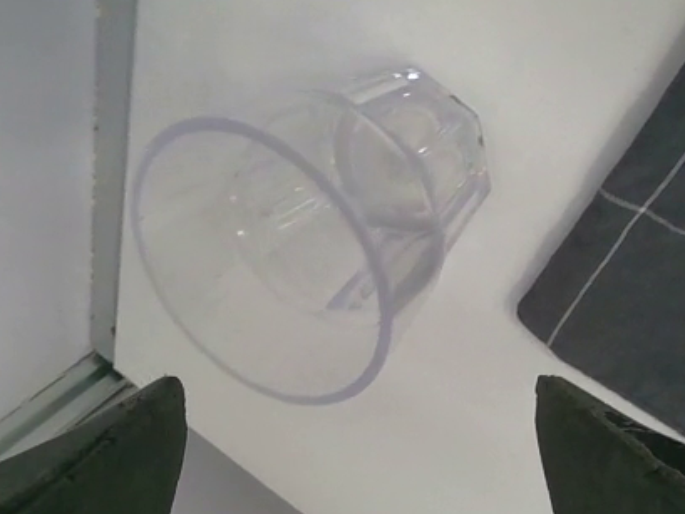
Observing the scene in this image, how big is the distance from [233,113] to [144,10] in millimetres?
54

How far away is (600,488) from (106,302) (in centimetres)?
37.0

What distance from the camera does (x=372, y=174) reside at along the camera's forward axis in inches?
9.62

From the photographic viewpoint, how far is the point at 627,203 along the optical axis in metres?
0.197

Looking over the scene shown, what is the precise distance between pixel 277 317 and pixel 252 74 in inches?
4.62

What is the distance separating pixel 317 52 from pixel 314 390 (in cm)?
16.9

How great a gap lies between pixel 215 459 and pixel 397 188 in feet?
1.002

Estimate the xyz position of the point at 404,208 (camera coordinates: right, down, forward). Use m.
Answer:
(0.023, -0.018, 0.243)

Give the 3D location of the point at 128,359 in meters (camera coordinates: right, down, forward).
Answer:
(-0.138, 0.066, 0.420)

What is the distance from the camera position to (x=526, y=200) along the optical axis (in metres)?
0.221

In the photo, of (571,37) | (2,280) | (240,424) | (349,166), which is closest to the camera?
(571,37)

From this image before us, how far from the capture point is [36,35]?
0.284 meters

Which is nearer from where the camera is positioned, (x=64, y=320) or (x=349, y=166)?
(x=349, y=166)

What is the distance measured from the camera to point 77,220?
0.375m

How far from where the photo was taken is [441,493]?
1.025ft

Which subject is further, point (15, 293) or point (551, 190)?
point (15, 293)

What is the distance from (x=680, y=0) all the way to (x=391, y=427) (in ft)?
0.706

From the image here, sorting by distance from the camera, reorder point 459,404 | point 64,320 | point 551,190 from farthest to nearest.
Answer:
point 64,320 > point 459,404 > point 551,190

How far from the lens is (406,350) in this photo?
28.4 cm

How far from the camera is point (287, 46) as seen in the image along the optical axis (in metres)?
0.246

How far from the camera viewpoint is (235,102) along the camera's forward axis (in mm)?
273

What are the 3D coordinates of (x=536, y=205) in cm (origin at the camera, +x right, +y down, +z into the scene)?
(6.6, -1.7, 22.0)

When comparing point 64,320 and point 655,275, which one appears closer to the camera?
point 655,275
